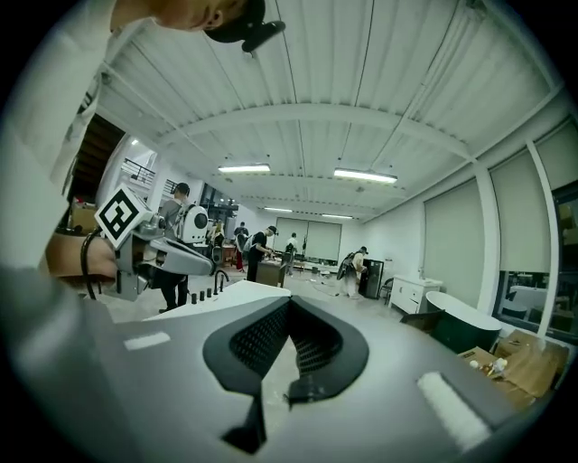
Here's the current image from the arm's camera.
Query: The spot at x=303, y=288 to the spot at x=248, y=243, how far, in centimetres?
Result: 202.2 cm
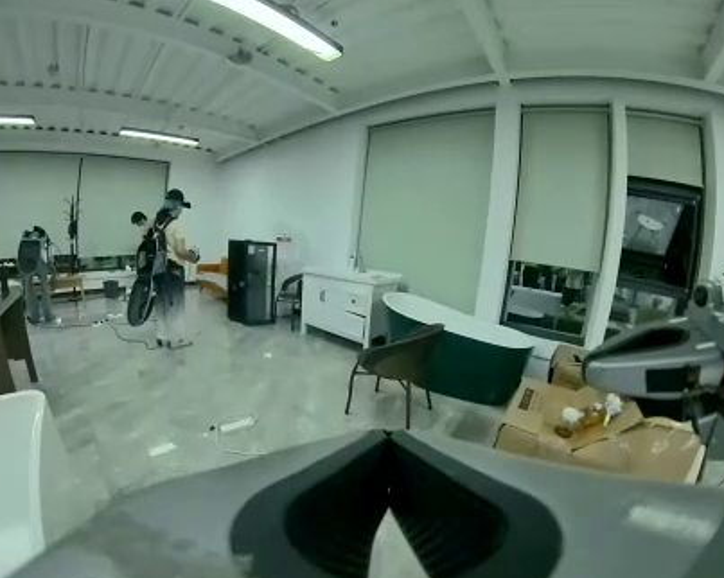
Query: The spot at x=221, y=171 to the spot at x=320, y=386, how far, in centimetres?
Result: 509.3 cm
